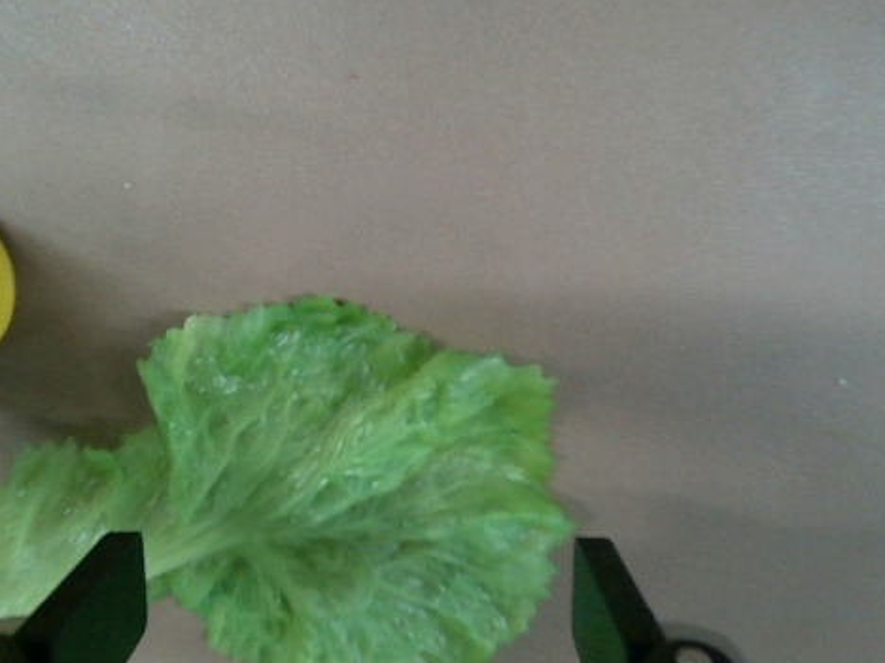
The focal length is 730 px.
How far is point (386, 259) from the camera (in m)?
0.192
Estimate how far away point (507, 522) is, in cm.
18.9
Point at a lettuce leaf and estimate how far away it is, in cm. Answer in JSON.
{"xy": [312, 492], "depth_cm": 17.9}
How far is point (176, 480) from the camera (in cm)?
17.6
